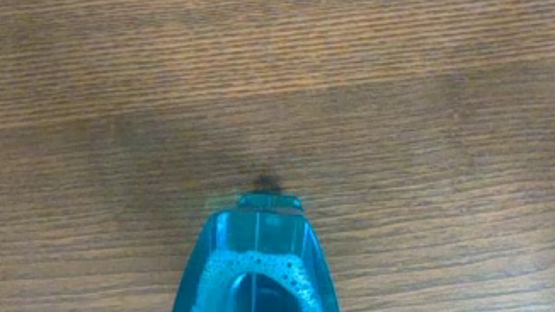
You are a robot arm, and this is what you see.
<question>So how far away from us is the surface at (506, 152) in this picture, in cm?</question>
<answer>25</answer>
<question>Estimate how far from the lens the surface at (472, 249) is. Answer in cm.</question>
<answer>24</answer>
<question>Give an estimate of the distance between the surface at (271, 193) and the blue mouthwash bottle at (251, 288). Answer in cm.</question>
<answer>13</answer>
<question>The surface at (305, 278) and the surface at (506, 152): distance, in cm?</question>
<answer>16</answer>
